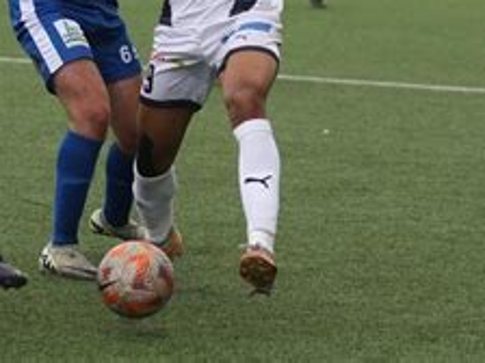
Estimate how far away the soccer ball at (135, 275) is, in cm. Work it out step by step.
Edges: (135, 240), (135, 318)
True size: about 23.7 cm
Size in pixels = 318 - 240 = 78 px
Focal length: about 3970 px
Distance = focal length * true size / size in pixels = 3970 * 23.7 / 78 = 1206.3 cm
